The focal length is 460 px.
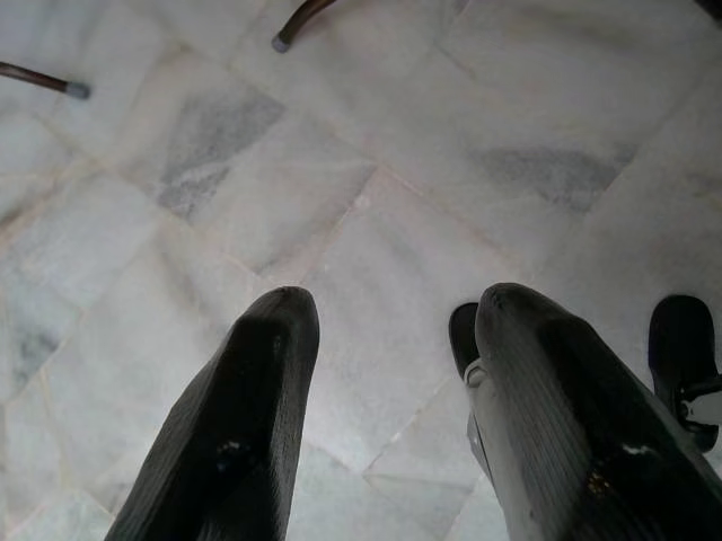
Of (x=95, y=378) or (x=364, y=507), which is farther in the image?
(x=95, y=378)

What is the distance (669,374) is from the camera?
0.60 meters

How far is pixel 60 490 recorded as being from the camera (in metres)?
0.79

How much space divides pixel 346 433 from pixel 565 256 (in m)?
0.41

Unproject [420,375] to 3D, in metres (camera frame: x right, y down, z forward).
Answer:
(0.084, 0.153, 0.671)

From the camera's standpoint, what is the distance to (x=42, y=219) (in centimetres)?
84.1

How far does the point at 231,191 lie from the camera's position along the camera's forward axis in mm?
751

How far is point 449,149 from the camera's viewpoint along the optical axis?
0.68 m

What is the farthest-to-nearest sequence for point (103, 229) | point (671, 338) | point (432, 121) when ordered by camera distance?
point (103, 229) → point (432, 121) → point (671, 338)

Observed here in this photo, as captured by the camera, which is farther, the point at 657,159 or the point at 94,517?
the point at 94,517

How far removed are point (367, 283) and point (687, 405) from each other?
456mm

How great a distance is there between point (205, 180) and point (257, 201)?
4.06 inches

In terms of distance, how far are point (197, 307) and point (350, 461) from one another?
0.34 meters

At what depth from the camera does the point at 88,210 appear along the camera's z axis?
819 mm

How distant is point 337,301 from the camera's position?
70.2 cm

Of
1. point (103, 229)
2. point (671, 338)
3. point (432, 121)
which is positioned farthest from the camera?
point (103, 229)

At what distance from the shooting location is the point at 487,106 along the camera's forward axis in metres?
0.68

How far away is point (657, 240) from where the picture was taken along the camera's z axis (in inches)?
24.57

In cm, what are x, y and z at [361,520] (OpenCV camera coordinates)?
(-0.2, 36.8, 67.5)

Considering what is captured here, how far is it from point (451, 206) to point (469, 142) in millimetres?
100

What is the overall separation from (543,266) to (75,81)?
2.951 feet

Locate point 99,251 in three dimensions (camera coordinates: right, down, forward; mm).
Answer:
(-463, -35, 803)

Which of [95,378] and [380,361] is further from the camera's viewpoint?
[95,378]
